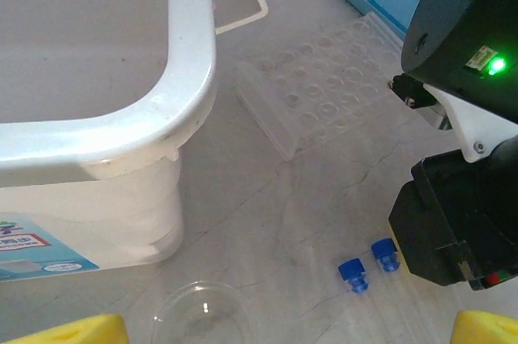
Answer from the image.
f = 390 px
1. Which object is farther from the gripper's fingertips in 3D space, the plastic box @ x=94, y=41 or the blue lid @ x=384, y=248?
The plastic box.
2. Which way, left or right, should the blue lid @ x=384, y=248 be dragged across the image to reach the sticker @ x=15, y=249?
Left.
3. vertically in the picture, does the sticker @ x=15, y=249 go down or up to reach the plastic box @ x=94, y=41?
Up.
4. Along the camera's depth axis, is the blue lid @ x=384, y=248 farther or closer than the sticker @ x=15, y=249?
Farther.
